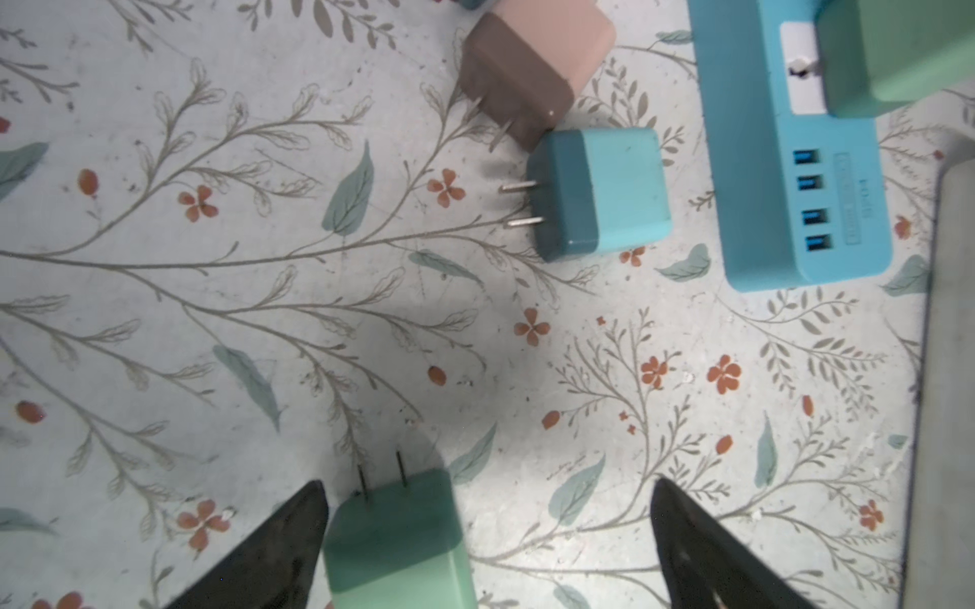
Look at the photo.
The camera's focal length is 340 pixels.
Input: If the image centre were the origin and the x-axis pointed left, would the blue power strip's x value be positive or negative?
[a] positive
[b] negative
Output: b
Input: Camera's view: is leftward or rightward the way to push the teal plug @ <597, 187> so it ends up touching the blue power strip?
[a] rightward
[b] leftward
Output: a
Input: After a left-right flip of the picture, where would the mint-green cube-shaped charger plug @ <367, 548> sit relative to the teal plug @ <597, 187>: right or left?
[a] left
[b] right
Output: b
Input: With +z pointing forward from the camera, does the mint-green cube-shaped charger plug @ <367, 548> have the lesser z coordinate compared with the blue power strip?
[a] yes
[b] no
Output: a
